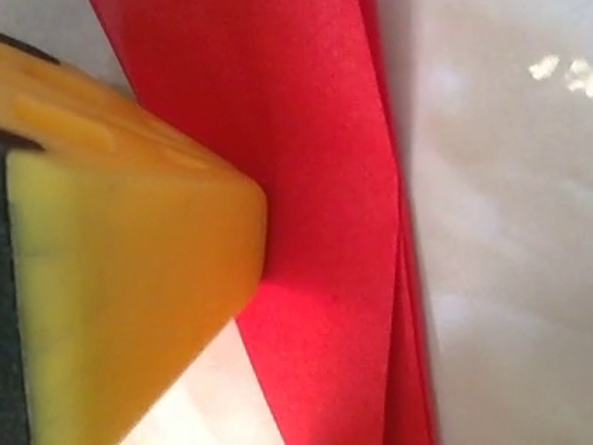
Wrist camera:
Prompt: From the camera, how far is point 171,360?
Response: roughly 7.2 cm

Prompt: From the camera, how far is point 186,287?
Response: roughly 7.3 cm

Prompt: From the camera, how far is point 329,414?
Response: roughly 8.6 cm

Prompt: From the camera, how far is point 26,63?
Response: roughly 9.0 cm

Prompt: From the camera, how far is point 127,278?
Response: roughly 6.3 cm

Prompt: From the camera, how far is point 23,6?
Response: roughly 11.7 cm

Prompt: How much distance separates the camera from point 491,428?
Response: roughly 7.4 cm

